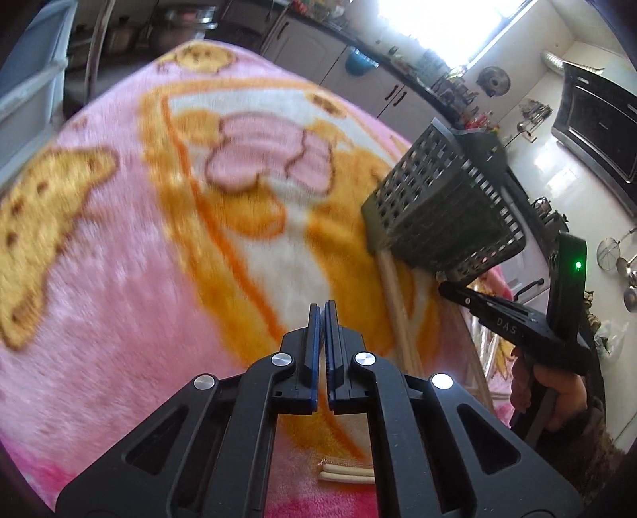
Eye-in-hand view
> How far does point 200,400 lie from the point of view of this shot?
56 millimeters.
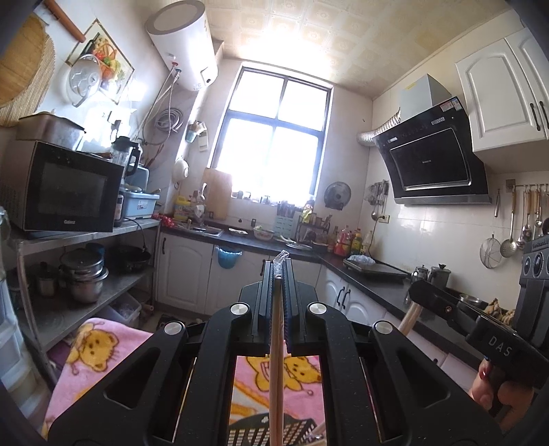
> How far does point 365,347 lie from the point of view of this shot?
61 millimeters.
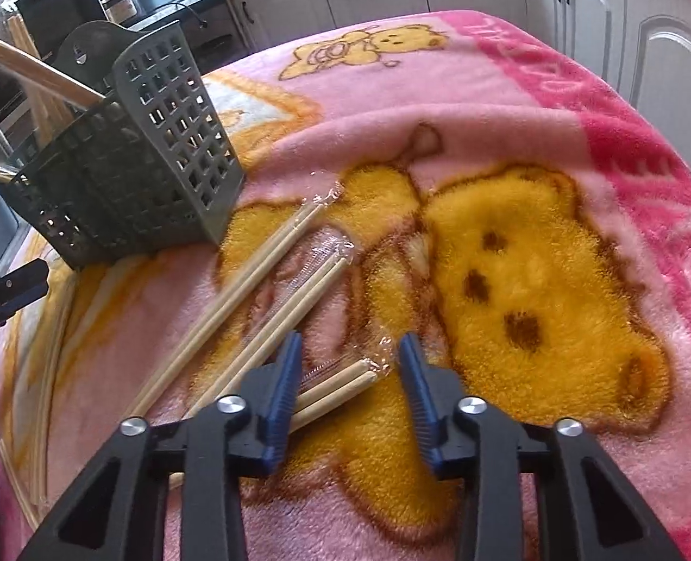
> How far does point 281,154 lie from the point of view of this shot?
210 millimeters.
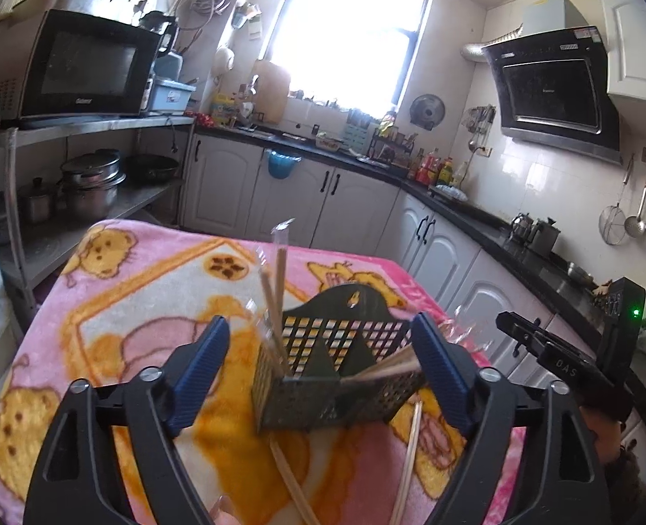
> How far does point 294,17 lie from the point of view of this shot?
1510 millimeters.
